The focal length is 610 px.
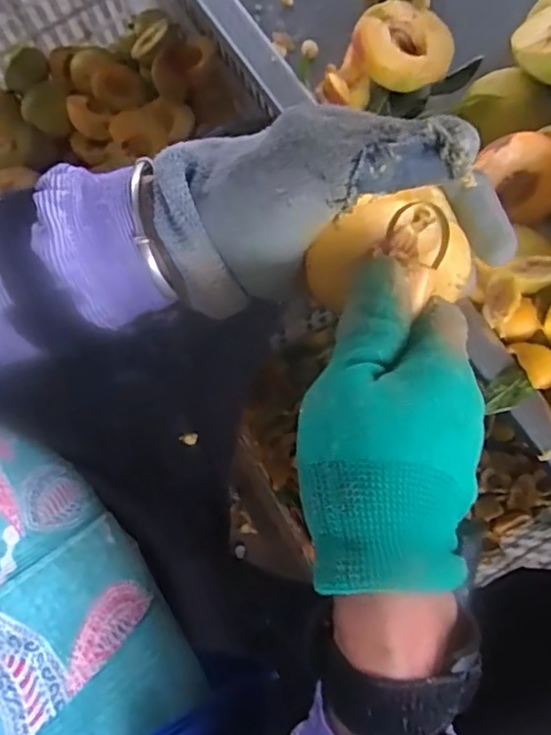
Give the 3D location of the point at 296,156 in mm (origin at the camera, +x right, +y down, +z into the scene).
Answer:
(8, -78, 229)

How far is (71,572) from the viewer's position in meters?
0.238

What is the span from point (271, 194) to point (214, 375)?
210mm

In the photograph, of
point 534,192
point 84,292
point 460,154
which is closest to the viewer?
point 460,154

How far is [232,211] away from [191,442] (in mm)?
215

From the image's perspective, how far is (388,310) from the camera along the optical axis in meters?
0.227

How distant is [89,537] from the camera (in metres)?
0.256

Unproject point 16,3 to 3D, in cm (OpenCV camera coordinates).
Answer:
(-28.8, -40.6, 71.5)

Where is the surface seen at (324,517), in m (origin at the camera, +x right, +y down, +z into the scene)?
(0.017, 0.051, 0.206)

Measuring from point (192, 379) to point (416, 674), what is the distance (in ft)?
0.881

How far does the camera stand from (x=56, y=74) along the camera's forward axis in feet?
2.534

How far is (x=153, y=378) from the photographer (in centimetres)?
42.1

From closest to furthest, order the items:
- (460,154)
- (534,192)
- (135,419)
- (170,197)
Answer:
(460,154)
(170,197)
(534,192)
(135,419)

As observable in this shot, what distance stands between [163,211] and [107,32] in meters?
0.696

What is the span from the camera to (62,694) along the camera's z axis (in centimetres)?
20.9

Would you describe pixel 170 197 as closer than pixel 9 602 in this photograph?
No

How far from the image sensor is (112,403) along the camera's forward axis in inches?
16.44

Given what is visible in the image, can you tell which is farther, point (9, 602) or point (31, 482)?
point (31, 482)

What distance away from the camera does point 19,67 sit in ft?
2.509

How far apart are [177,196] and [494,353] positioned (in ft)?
0.640

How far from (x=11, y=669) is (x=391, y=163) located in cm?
21.4

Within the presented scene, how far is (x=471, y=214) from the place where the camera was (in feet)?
0.844

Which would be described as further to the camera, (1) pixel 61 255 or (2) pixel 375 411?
(1) pixel 61 255
